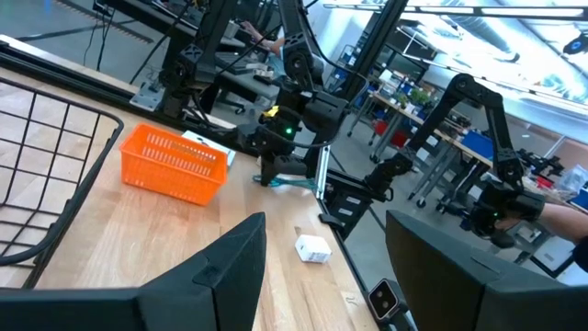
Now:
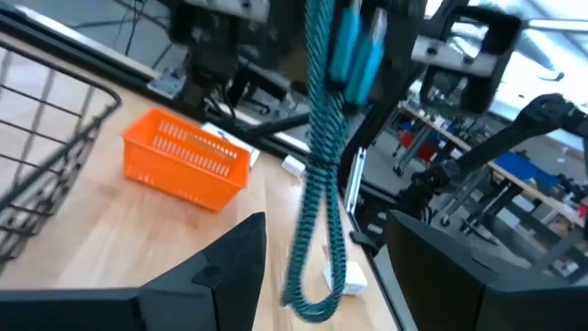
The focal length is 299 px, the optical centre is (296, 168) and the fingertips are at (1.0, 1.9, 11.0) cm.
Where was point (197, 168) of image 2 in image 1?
[183, 171]
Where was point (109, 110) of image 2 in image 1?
[118, 133]
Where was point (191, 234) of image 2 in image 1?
[184, 225]
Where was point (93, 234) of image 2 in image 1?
[107, 229]
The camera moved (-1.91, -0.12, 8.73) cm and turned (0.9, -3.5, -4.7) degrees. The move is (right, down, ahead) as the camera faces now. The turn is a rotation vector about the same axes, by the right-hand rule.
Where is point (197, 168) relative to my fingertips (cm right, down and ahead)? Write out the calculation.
In image 1: (183, 171)
Lens distortion: small
With the camera's turn undone = (183, 171) rotated by (-0.9, 3.5, 4.7) degrees = (203, 167)
Parallax in x = 203 - 197 = 6 px, too small to triangulate
Estimated depth ≈ 34.6 cm
Right of the camera = (x - centre x) × depth / focal length = (197 - 296) × 34.6 / 299 = -11.5 cm
Down from the camera = (y - centre y) × depth / focal length = (168 - 168) × 34.6 / 299 = 0.0 cm
Offset = (right, down, depth) - fingertips = (-11.5, 0.0, 34.6) - (1.0, 1.9, 11.0) = (-12.5, -1.9, 23.6) cm
Between the fingers? no
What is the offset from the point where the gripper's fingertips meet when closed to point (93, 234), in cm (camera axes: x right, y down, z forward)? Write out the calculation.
In image 1: (107, 229)
Lens distortion: small
With the camera's turn undone = (107, 229) rotated by (-0.9, 3.5, 4.7) degrees = (127, 217)
Parallax in x = 127 - 93 = 34 px
Pixels from centre = 127 - 296 = -169 px
Depth = (focal length × move right - pixels from centre × move ahead) / parallax = (299 × (-1.91) - (-169) × 8.73) / 34 = (-571.09 - (-1475.37)) / 34 = 904.28 / 34 = 26.6 cm
Right of the camera ≈ -18.3 cm
Down from the camera ≈ 6.0 cm
Offset = (right, down, depth) - fingertips = (-18.3, 6.0, 26.6) - (1.0, 1.9, 11.0) = (-19.3, 4.1, 15.6) cm
Between the fingers? no
